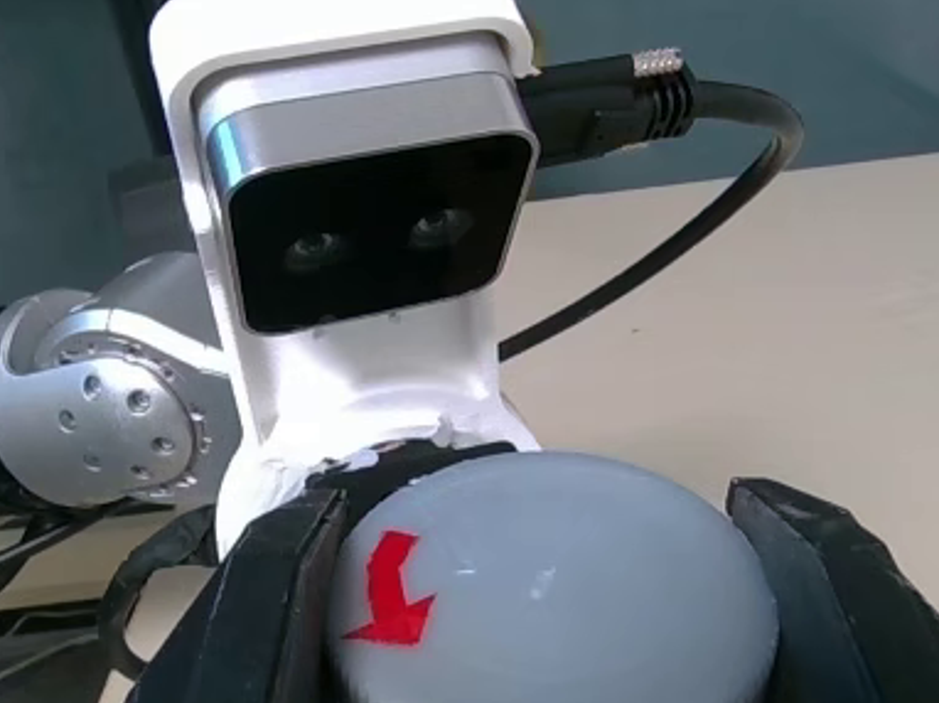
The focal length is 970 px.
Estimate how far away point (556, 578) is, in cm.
11.1
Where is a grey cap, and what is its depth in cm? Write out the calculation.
Pixel: (556, 623)
Edge pixels: (330, 636), (775, 636)
Span in pixels = 775 − 330 = 445 px
Real span ≈ 5.0 cm
Depth = focal length × real span / span in pixels = 970 × 5.0 / 445 = 10.9 cm
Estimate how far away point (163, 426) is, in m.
0.233
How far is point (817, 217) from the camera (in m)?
0.642
